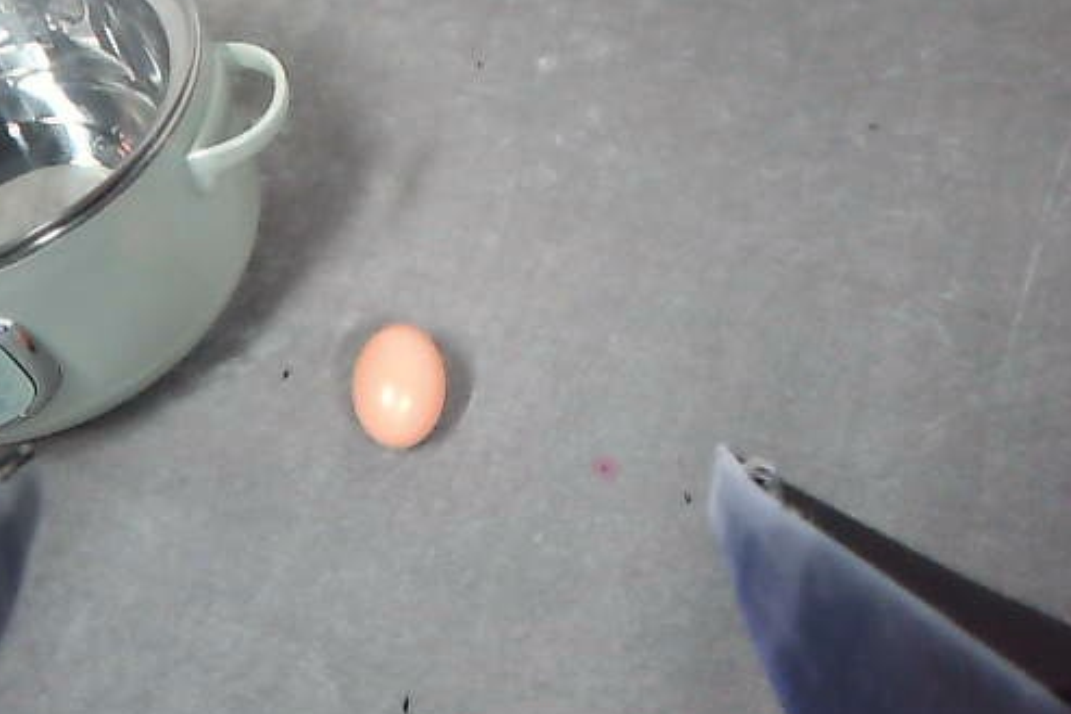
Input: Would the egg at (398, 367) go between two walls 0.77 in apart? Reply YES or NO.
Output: NO
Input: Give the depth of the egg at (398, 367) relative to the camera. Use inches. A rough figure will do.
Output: 17
